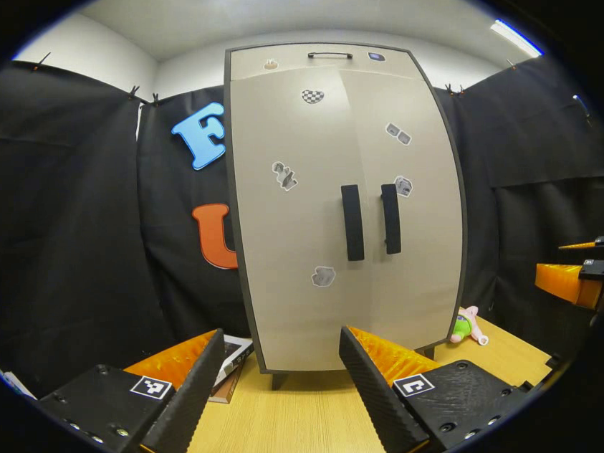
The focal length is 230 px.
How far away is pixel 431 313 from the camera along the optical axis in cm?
37.7

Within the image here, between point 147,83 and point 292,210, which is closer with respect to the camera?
point 292,210

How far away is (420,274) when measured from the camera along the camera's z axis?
1.213ft

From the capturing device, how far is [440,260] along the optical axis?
37.3cm

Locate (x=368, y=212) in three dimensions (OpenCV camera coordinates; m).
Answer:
(0.108, -0.026, 0.359)

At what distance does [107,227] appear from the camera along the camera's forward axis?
64.6 centimetres

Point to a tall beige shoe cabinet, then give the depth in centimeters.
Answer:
[332,209], 36.2 centimeters

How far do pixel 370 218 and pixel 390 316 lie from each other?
0.21 meters

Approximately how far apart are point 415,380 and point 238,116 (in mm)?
460

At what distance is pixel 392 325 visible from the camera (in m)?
0.37

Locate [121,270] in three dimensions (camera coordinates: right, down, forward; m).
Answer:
(-0.707, 0.194, 0.680)

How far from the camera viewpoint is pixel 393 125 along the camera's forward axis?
35.8 centimetres

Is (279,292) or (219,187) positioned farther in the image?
(219,187)

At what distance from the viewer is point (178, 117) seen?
88.7 centimetres

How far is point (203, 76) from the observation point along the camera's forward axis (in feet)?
2.96

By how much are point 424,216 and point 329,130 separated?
0.24 m

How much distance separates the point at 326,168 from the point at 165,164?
2.873 ft
